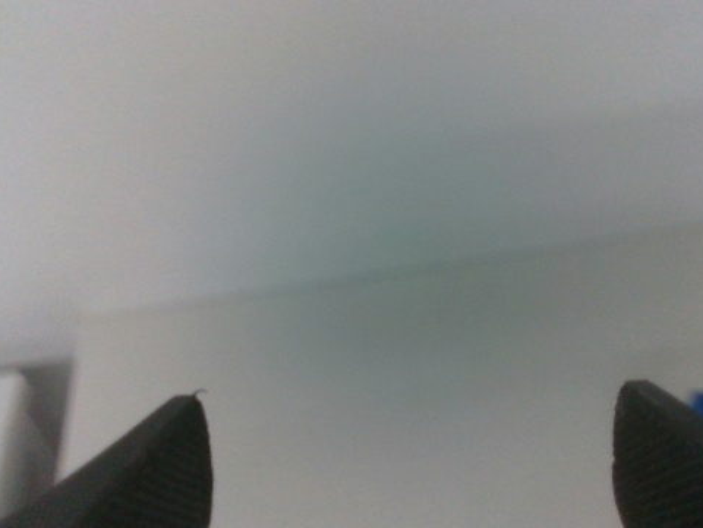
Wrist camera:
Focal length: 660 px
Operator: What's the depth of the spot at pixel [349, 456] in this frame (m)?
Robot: 0.593 m
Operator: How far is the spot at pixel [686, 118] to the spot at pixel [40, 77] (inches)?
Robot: 23.6 in
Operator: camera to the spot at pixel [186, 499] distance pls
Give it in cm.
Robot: 10.6 cm
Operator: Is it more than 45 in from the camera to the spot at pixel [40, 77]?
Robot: no
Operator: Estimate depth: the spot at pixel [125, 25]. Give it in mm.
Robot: 532 mm
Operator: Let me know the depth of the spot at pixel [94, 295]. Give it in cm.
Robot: 72.3 cm
